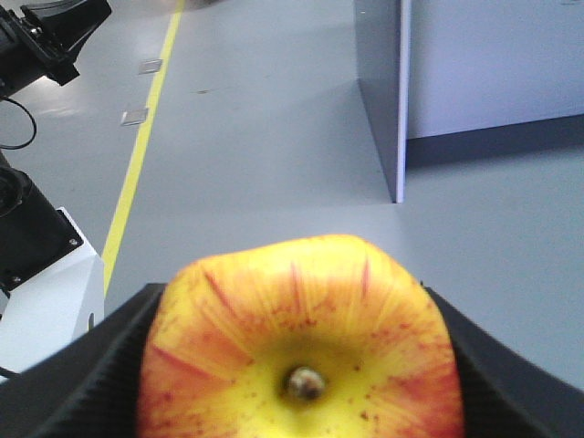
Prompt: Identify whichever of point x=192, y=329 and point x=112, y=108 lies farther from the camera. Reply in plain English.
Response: From the camera's viewpoint, the farther of point x=192, y=329 and point x=112, y=108 is point x=112, y=108.

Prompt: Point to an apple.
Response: x=301, y=338

